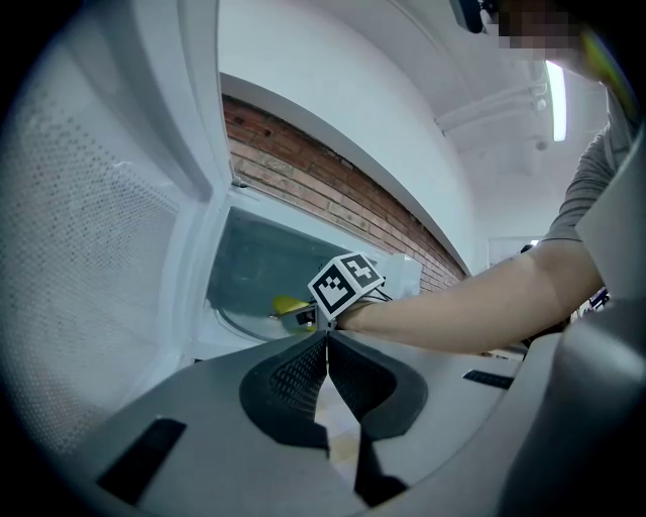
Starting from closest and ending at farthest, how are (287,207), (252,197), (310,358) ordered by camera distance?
(310,358), (252,197), (287,207)

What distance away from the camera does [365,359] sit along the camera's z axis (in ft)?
0.232

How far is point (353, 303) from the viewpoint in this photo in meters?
0.201

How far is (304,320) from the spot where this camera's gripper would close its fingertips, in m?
0.154

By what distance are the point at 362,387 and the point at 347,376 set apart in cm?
1.4

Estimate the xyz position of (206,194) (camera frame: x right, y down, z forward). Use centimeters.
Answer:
(-10.1, -5.4, 10.7)

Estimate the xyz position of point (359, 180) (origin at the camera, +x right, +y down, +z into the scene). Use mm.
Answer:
(174, -376, 687)

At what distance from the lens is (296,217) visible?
21.0cm

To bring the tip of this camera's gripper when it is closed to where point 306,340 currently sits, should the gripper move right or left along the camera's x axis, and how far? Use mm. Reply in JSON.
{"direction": "left", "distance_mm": 19}

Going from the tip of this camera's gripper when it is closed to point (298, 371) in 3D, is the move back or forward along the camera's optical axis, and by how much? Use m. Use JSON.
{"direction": "back", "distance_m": 0.040}

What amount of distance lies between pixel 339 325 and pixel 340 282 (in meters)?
0.069

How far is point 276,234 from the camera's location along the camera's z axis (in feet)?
0.743

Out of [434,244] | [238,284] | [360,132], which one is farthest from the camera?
[434,244]

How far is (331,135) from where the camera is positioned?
484 mm

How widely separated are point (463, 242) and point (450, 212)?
0.580 m

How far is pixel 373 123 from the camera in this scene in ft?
1.814

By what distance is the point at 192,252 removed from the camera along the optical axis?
0.382 feet

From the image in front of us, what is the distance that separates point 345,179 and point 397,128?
483 millimetres

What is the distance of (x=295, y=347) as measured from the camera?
7.8 cm

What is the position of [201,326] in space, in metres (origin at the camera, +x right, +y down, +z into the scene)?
(-0.161, 0.091, 0.159)

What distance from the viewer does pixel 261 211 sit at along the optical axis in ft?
0.610

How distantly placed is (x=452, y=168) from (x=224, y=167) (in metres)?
2.074

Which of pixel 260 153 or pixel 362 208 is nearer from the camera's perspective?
pixel 260 153

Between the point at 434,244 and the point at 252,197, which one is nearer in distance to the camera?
the point at 252,197

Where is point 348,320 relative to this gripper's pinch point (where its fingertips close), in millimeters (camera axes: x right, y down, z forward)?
(26, 35, 93)

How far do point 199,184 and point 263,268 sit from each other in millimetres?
311

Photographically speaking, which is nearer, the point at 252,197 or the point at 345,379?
the point at 345,379
